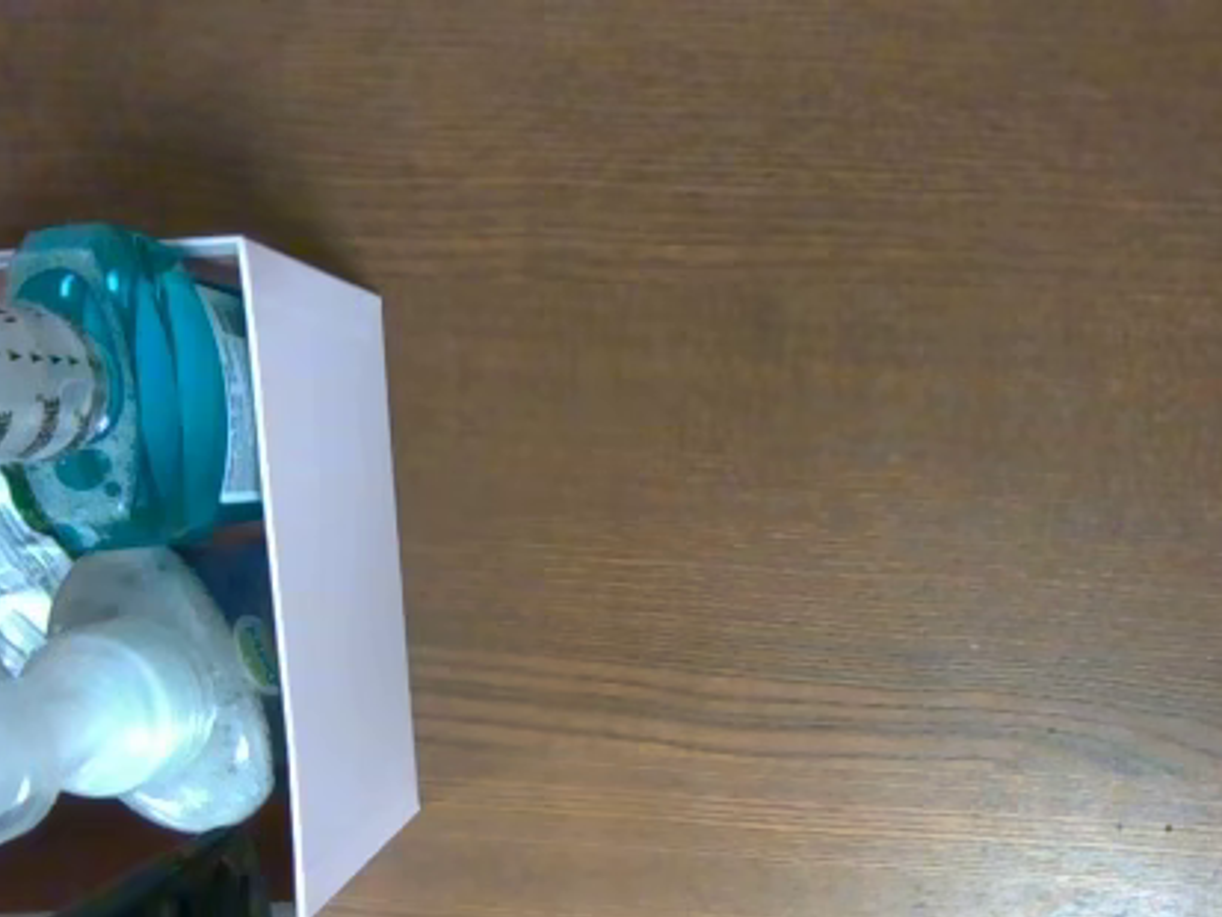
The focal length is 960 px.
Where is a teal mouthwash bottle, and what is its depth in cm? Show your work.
Position in the image: (78, 383)
Opposite edges: (28, 239), (59, 539)
Size in pixels = √((59 − 28)² + (539 − 239)²) = 302 px
Actual size ≈ 6.8 cm
Distance from the camera = focal length × actual size / size in pixels = 960 × 6.8 / 302 = 21.6 cm
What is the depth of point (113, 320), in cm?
21.6
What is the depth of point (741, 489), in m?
0.34
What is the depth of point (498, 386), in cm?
34.6
